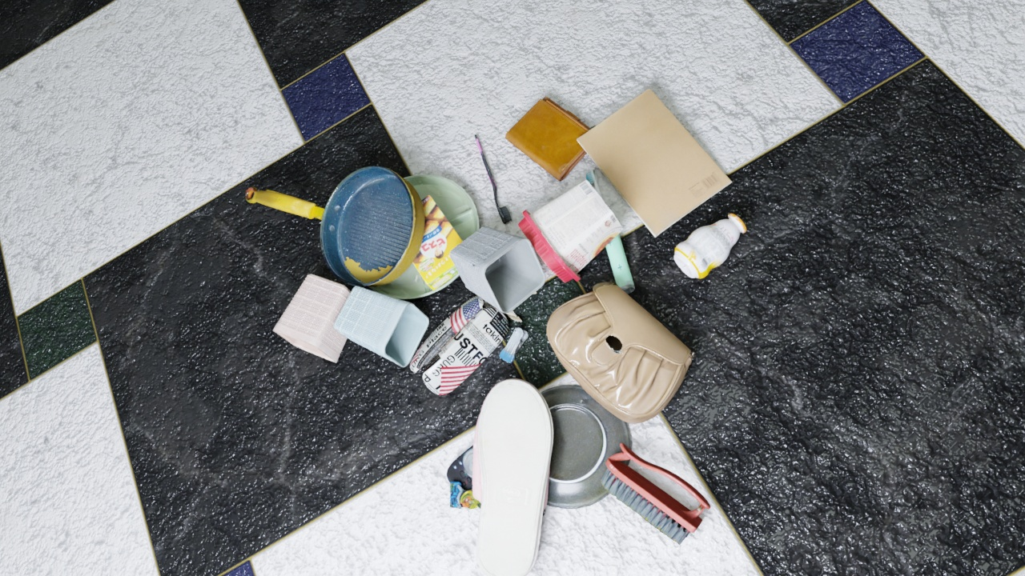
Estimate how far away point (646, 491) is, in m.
0.96
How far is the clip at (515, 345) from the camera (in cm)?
113.8
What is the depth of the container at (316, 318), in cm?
119.7
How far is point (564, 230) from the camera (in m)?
1.06
